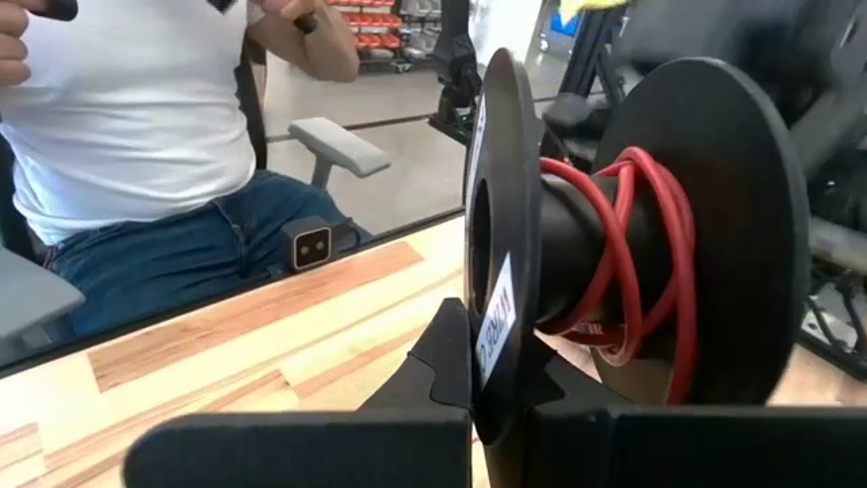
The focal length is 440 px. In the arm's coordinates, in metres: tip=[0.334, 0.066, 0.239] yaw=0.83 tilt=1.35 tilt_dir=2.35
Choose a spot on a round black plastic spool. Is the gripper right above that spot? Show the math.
Round black plastic spool: at (510, 195)
Going straight down, the gripper lands: below the picture
Offset right in the picture ≈ -0.006 m
Offset up in the picture ≈ -0.011 m, ignoring height (the point only appears above the landing spot because of the viewpoint)
Picture right, in the arm's axes = (cos(yaw), sin(yaw)) = (cos(0.83), sin(0.83)) = (0.675, 0.738)
Picture up, in the arm's axes = (-sin(yaw), cos(yaw)) = (-0.738, 0.675)
Move = offset right × picture right + offset up × picture up = -0.006 × (0.675, 0.738) + (-0.011) × (-0.738, 0.675) = (0.004, -0.012) m
Target = tip + move = (0.334, 0.066) + (0.004, -0.012) = (0.338, 0.054) m
Length of the move = √(0.004² + (-0.012)²) = 0.013 m
Lined up (within 0.02 m)? 0.013 < 0.02, so yes
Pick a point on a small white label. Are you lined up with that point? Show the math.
Small white label: at (497, 323)
Going straight down, the gripper lands: below the picture
Offset right in the picture ≈ -0.004 m
Offset up in the picture ≈ -0.022 m, ignoring height (the point only appears above the landing spot because of the viewpoint)
Picture right, in the arm's axes = (cos(yaw), sin(yaw)) = (cos(0.83), sin(0.83)) = (0.675, 0.738)
Picture up, in the arm's axes = (-sin(yaw), cos(yaw)) = (-0.738, 0.675)
Move = offset right × picture right + offset up × picture up = -0.004 × (0.675, 0.738) + (-0.022) × (-0.738, 0.675) = (0.014, -0.018) m
Target = tip + move = (0.334, 0.066) + (0.014, -0.018) = (0.348, 0.048) m
Length of the move = √(0.014² + (-0.018)²) = 0.023 m
Lined up (within 0.02 m)? 0.023 ≥ 0.02, so no
